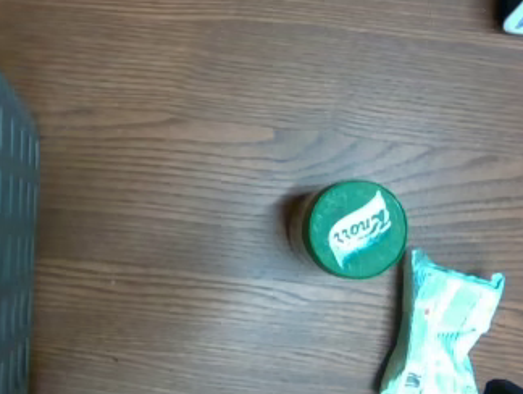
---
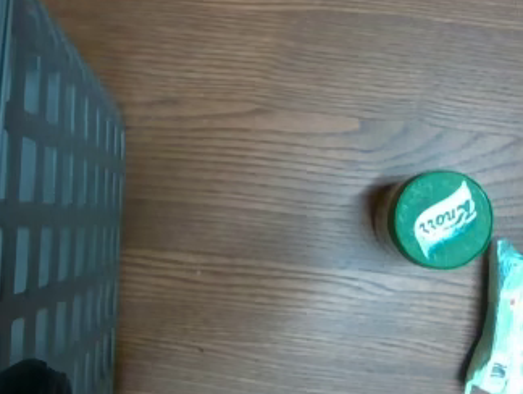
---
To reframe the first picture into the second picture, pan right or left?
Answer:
left
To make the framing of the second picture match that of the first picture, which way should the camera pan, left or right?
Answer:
right
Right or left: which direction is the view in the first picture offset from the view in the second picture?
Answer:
right
